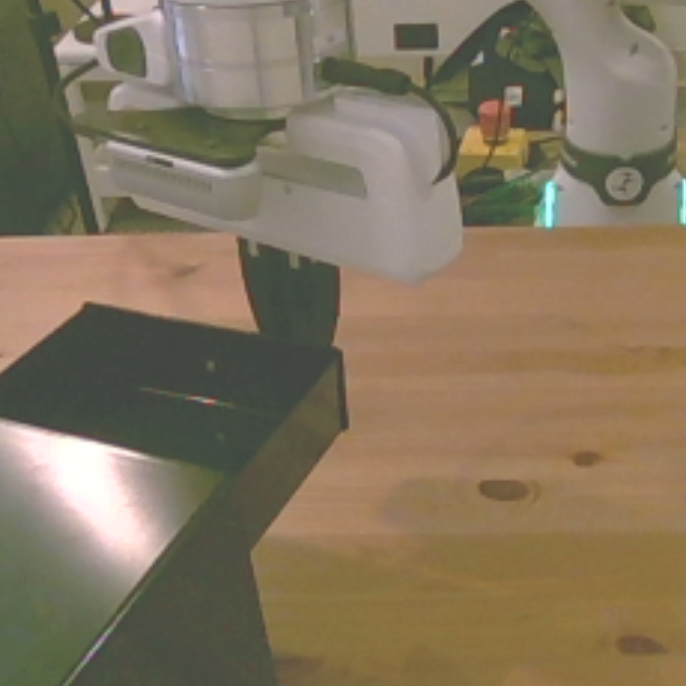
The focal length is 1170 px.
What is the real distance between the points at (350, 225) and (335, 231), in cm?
1.1
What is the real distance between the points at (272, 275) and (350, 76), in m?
0.125
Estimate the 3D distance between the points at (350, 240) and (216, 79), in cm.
9.2
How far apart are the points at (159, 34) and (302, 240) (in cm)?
11.2
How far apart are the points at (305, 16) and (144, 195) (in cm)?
16.1
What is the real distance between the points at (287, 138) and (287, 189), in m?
0.026
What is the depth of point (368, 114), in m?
0.506
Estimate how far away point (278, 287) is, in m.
0.588
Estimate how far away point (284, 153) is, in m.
0.539
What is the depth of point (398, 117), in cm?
50.4
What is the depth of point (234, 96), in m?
0.508
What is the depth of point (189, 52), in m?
0.506
